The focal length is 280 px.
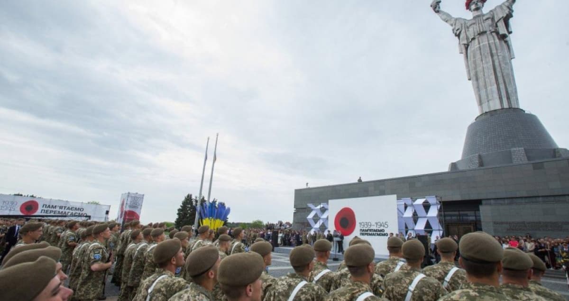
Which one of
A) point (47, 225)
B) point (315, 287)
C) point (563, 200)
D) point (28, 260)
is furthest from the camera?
point (563, 200)

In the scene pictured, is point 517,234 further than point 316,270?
Yes

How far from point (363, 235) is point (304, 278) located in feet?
46.4

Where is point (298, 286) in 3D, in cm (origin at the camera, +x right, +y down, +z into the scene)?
(16, 147, 299)

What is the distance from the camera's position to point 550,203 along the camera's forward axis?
60.8ft

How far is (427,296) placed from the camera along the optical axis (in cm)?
309

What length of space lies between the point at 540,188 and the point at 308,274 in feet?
78.2

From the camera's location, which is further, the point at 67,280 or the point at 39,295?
the point at 67,280

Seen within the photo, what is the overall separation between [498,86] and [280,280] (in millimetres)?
29664

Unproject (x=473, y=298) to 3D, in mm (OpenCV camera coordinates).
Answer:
(1492, 1165, 2172)

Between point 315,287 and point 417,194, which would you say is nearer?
point 315,287

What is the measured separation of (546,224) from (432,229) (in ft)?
29.3

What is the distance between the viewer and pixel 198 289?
8.27 ft

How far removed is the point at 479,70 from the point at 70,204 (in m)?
43.5

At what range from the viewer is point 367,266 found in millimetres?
2832

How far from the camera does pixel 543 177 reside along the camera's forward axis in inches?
764

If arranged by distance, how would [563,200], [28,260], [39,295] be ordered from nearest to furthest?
[39,295], [28,260], [563,200]

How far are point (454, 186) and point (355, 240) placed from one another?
22490 mm

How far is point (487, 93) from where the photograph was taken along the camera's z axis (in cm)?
2489

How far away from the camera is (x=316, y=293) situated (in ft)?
9.54

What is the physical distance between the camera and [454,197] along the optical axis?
23.1 meters

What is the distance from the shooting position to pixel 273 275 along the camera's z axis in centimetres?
1001

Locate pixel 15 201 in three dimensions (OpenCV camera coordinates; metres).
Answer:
(-27.21, 5.14, 27.94)
